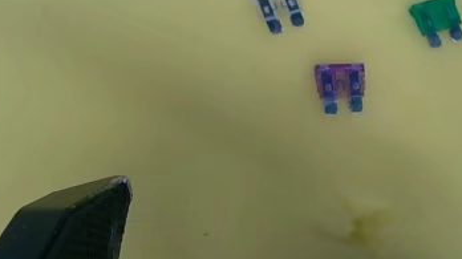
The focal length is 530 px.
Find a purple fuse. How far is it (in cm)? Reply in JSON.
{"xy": [337, 80], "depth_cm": 19.5}
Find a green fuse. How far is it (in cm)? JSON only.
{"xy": [434, 15], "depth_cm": 20.4}
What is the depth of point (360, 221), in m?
0.179
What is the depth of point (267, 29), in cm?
20.1
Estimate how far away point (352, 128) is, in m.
0.191
